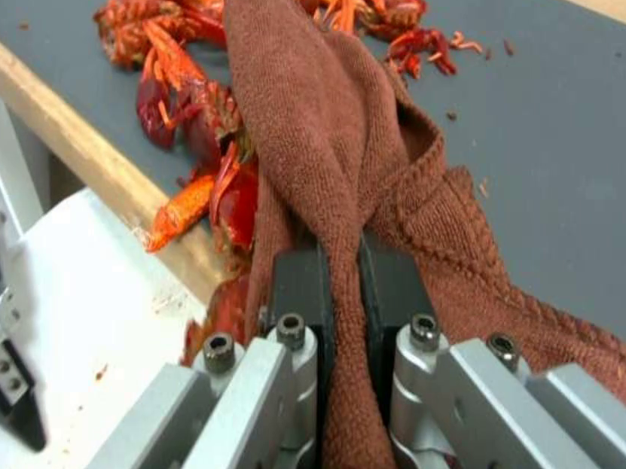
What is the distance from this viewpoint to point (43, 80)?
0.645 feet

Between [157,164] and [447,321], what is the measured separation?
0.449 ft

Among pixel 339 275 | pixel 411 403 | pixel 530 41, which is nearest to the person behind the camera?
pixel 411 403

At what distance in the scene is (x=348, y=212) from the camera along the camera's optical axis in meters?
0.12

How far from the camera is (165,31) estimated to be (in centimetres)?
20.9

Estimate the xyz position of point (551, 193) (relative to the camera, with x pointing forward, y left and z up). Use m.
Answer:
(0.203, -0.131, 0.017)

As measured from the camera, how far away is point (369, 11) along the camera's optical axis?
268 mm

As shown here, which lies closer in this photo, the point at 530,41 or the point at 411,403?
the point at 411,403

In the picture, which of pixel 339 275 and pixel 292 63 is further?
pixel 292 63

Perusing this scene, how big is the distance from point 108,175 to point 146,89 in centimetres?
3.9

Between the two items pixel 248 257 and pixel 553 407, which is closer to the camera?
pixel 553 407

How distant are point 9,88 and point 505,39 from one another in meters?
0.36

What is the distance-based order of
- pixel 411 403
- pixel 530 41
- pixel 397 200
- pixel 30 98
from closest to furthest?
pixel 411 403 → pixel 397 200 → pixel 30 98 → pixel 530 41

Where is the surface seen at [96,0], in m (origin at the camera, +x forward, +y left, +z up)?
(0.251, 0.151, 0.123)

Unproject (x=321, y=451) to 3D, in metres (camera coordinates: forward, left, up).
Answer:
(0.093, -0.002, -0.041)

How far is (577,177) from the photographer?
0.22m

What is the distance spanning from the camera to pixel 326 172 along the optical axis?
124 millimetres

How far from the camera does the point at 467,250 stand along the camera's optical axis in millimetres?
144

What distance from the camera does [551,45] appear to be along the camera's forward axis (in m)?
0.32

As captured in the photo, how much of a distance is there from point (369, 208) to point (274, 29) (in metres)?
0.07

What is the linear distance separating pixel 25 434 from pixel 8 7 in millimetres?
203

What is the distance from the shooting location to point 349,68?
16.4 cm

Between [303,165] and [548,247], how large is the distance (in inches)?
5.20
